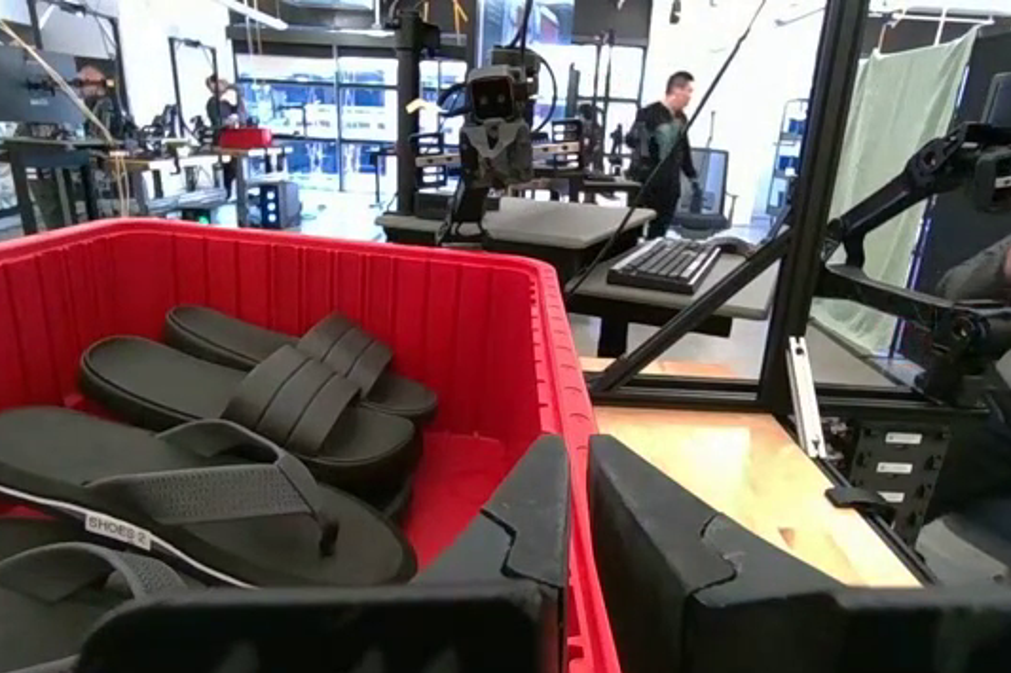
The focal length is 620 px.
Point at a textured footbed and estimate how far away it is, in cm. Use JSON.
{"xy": [35, 452], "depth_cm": 36.1}
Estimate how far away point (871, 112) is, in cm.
359.8
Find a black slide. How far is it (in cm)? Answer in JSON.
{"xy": [196, 493], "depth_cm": 32.4}
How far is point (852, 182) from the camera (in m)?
3.717
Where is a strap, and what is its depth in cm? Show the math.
Position in the image: (338, 344)
Opposite edges: (313, 326), (380, 375)
Apparent span = sqrt((380 - 313)^2 + (375 - 326)^2) = 83 px
Real span ≈ 7.5 cm
Distance = focal length * real span / apparent span = 620 * 7.5 / 83 = 56.0 cm
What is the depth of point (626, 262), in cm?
119.7
